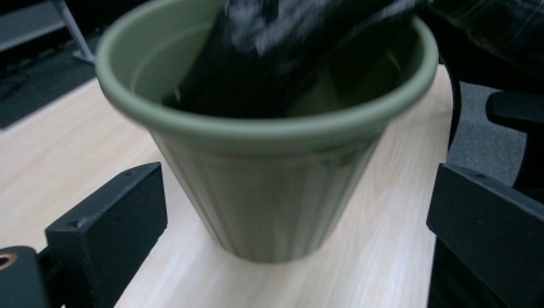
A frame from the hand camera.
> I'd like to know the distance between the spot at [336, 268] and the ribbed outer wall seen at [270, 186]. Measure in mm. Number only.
157
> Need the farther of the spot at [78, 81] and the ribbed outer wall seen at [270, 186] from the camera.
spot at [78, 81]
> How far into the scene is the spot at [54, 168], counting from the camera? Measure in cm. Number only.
36.8
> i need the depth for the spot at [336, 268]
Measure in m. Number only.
0.273
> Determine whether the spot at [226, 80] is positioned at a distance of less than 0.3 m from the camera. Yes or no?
Yes
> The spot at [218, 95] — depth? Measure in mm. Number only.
189
